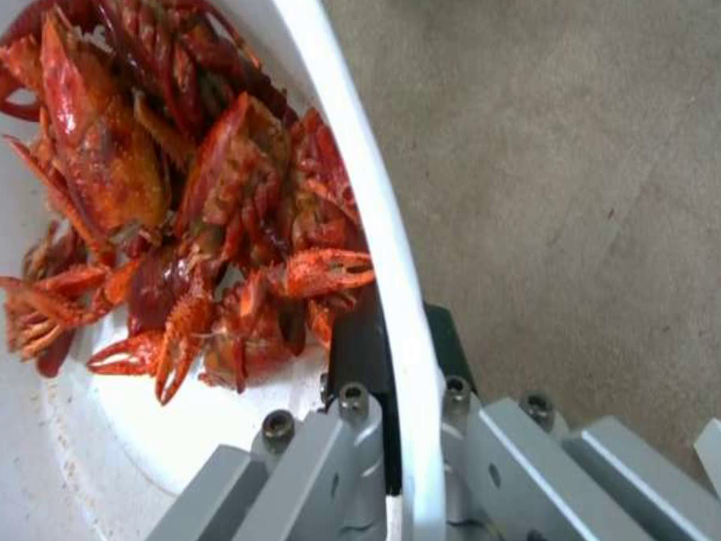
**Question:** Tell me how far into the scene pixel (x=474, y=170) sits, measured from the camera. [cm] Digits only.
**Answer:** 68.1

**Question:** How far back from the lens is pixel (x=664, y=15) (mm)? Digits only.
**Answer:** 554

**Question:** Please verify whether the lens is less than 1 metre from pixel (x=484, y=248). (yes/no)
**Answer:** yes

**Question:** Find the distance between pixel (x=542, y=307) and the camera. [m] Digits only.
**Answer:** 0.690

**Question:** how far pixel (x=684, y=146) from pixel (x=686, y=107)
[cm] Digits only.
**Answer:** 4.3

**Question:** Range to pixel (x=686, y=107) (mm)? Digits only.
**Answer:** 564

